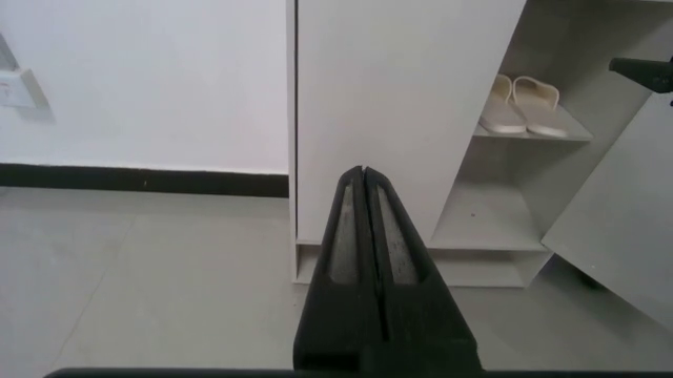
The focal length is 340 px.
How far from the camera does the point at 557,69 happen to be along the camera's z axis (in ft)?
2.17

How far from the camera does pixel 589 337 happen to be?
0.71 metres

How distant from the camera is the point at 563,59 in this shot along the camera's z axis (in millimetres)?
646

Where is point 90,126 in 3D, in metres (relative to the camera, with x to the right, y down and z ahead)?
(-0.551, -0.151, 0.772)

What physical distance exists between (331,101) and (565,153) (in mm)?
472

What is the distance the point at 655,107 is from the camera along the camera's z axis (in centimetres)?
47.1

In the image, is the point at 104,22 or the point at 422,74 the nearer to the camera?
the point at 422,74

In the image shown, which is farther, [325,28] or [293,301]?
[293,301]

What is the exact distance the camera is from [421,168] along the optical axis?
1.758ft

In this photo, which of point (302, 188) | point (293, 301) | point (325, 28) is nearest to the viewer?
point (325, 28)

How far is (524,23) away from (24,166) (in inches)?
45.11

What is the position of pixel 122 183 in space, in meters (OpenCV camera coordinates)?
(-0.532, -0.025, 0.859)

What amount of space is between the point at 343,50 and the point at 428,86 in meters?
0.12

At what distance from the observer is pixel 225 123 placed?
0.78 meters

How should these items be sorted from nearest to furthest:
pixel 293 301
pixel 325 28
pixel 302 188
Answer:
pixel 325 28 < pixel 302 188 < pixel 293 301

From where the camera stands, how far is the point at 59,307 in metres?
0.66

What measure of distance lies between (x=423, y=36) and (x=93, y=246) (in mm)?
801

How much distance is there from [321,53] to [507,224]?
0.54 m

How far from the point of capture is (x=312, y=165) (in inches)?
20.46

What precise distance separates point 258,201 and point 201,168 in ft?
0.53

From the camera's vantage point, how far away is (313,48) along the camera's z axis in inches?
15.98

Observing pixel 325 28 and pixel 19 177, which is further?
pixel 19 177

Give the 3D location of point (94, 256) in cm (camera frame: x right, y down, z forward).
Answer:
(-52.6, 14.0, 74.6)
